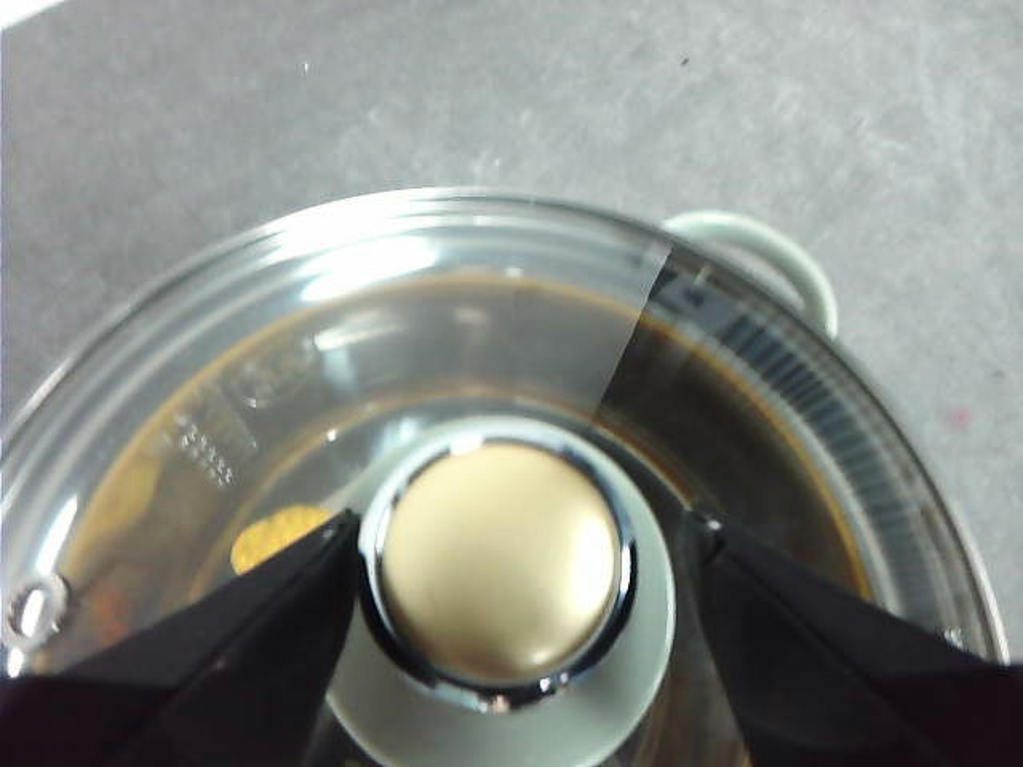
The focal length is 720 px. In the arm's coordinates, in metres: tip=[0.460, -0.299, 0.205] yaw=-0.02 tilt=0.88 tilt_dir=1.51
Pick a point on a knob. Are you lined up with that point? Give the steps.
Knob: at (499, 560)
Going straight down, the gripper lands at: (522, 531)
Offset right in the picture ≈ -0.004 m
Offset up in the picture ≈ -0.008 m
Picture right, in the arm's axes = (cos(yaw), sin(yaw)) = (cos(-0.02), sin(-0.02)) = (1.000, -0.020)
Picture up, in the arm's axes = (-sin(yaw), cos(yaw)) = (0.020, 1.000)
Move = offset right * picture right + offset up * picture up = -0.004 * (1.000, -0.020) + (-0.008) * (0.020, 1.000) = (-0.004, -0.008) m
Target = tip + move = (0.460, -0.299) + (-0.004, -0.008) = (0.456, -0.307) m
Length of the move = sqrt((-0.004)^2 + (-0.008)^2) = 0.009 m
Lined up (within 0.02 m)? 0.009 < 0.02, so yes
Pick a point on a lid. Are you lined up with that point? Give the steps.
Lid: at (481, 306)
Going straight down, the gripper lands at: (522, 531)
Offset right in the picture ≈ -0.010 m
Offset up in the picture ≈ 0.093 m
Picture right, in the arm's axes = (cos(yaw), sin(yaw)) = (cos(-0.02), sin(-0.02)) = (1.000, -0.020)
Picture up, in the arm's axes = (-sin(yaw), cos(yaw)) = (0.020, 1.000)
Move = offset right * picture right + offset up * picture up = -0.010 * (1.000, -0.020) + 0.093 * (0.020, 1.000) = (-0.008, 0.093) m
Target = tip + move = (0.460, -0.299) + (-0.008, 0.093) = (0.452, -0.206) m
Length of the move = sqrt((-0.008)^2 + 0.093^2) = 0.093 m
Lined up (within 0.02 m)? 0.093 >= 0.02, so no
